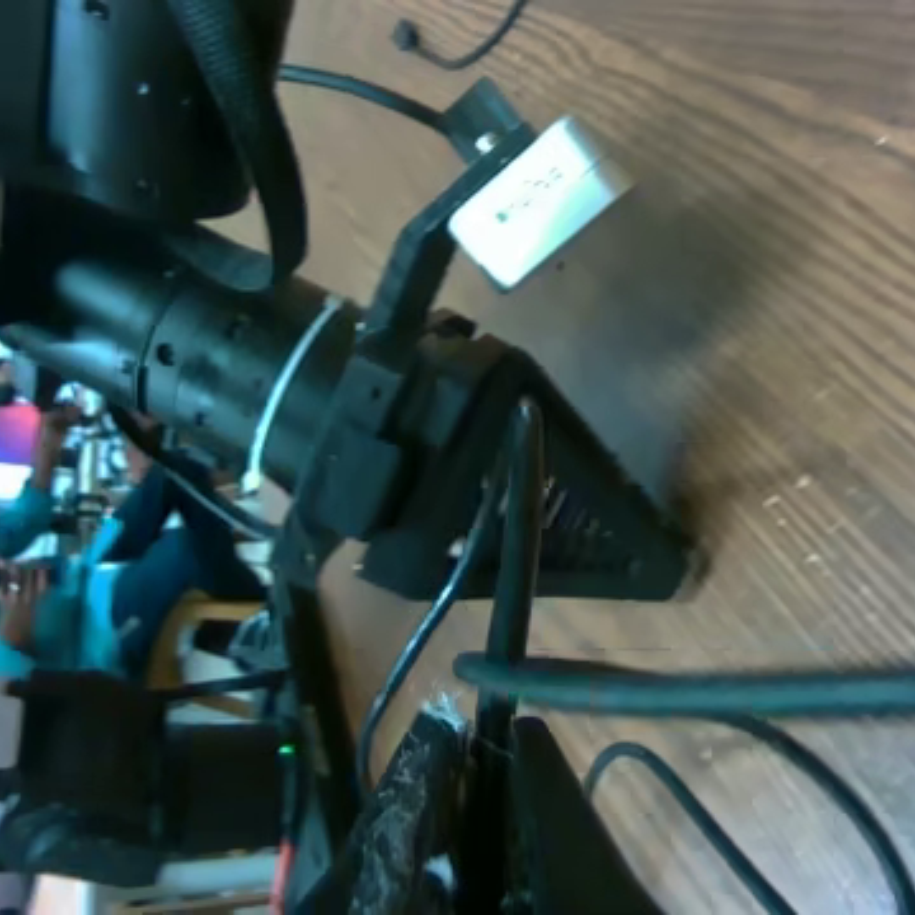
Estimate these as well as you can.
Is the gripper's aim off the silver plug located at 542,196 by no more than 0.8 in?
no
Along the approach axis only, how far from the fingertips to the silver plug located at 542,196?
132 mm
